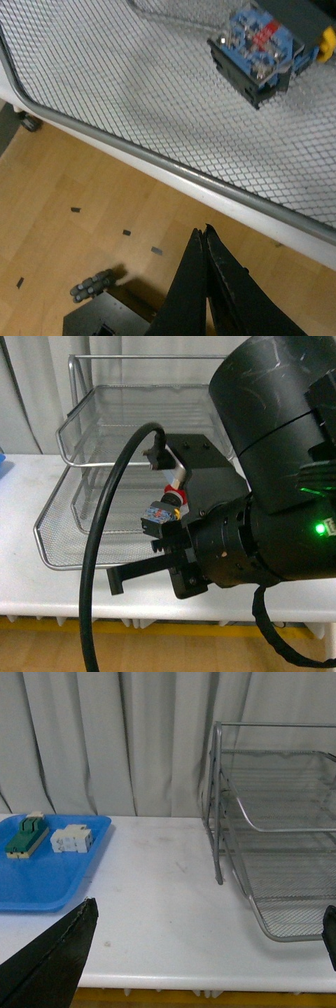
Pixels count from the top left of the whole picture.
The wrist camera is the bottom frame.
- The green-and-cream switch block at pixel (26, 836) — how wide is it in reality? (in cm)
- ~5.5 cm
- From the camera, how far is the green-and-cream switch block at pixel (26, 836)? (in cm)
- ~58.1 cm
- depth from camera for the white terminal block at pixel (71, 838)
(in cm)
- ~56.7 cm
